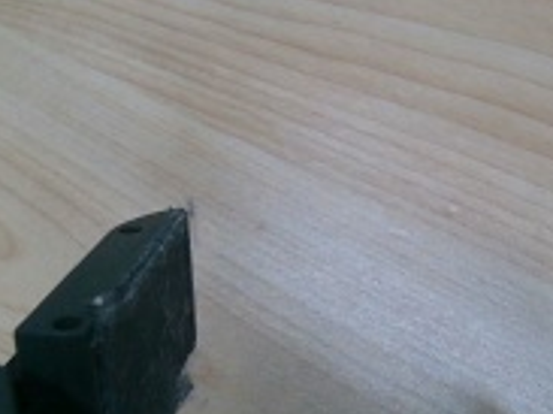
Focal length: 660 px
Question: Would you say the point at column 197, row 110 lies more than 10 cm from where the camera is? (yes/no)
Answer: Yes

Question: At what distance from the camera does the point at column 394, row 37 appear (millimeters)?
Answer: 167 mm

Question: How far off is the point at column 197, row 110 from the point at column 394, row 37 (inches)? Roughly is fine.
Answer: 2 in

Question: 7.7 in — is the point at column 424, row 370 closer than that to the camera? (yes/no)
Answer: Yes

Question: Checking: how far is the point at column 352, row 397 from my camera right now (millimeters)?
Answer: 118 mm

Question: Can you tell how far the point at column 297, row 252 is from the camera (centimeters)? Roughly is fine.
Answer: 14 cm

